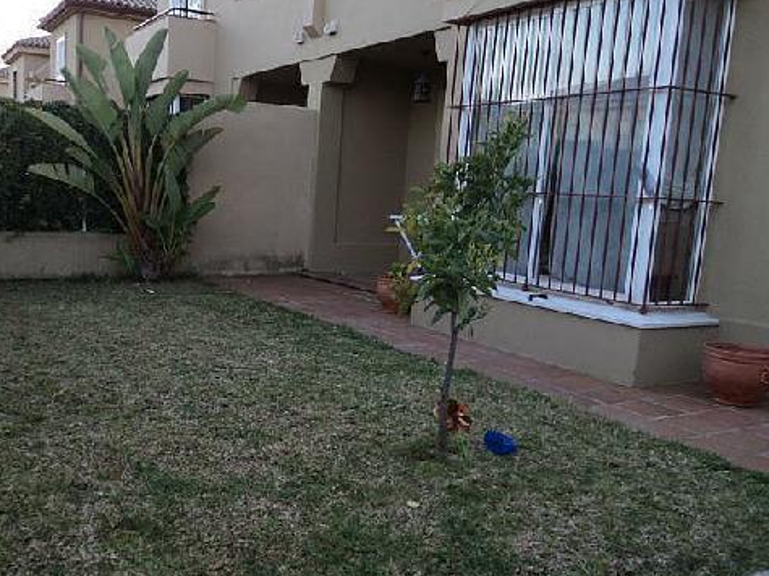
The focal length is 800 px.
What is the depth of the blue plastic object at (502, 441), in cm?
460.9
